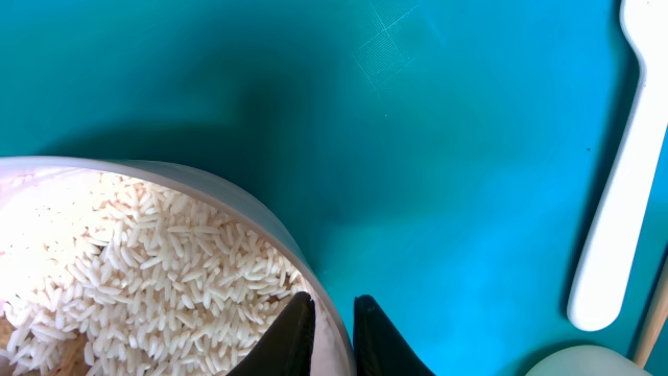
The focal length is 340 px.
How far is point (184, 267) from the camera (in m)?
0.105
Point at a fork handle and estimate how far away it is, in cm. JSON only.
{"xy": [606, 259], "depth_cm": 13.6}
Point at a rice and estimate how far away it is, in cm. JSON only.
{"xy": [149, 275], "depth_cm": 10.2}
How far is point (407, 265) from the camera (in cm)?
13.1
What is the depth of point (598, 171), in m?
0.127
